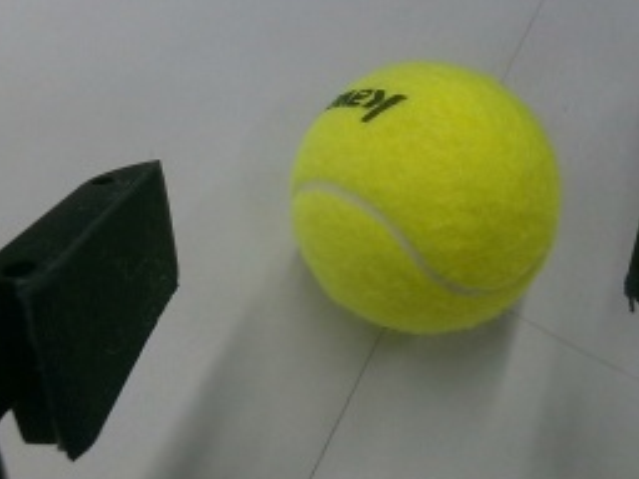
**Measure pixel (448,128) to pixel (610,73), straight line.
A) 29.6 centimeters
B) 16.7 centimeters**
B)

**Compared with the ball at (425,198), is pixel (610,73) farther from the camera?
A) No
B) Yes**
B)

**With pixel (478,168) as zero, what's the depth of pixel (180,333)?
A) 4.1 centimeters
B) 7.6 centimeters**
A)

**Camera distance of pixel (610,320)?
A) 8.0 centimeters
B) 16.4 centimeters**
B)

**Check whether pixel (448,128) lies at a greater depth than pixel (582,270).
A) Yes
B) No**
B)

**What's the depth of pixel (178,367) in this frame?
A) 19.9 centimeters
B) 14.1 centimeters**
B)

